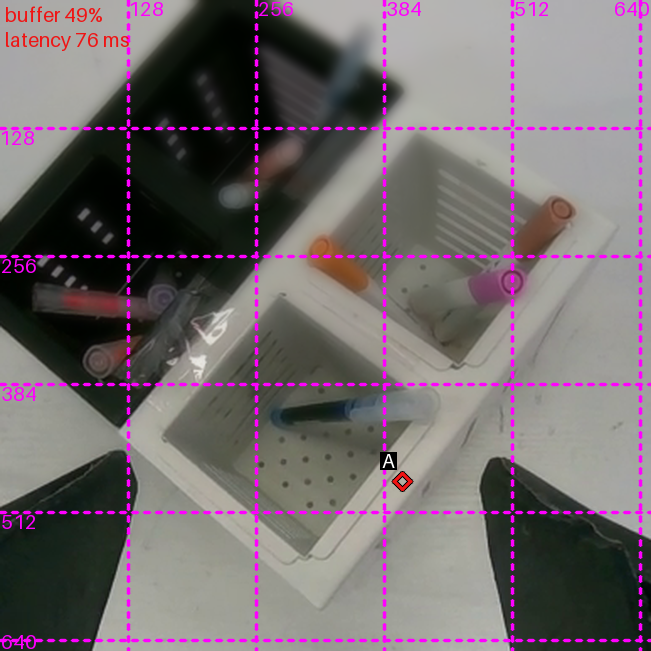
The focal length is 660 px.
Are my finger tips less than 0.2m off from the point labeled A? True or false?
True.
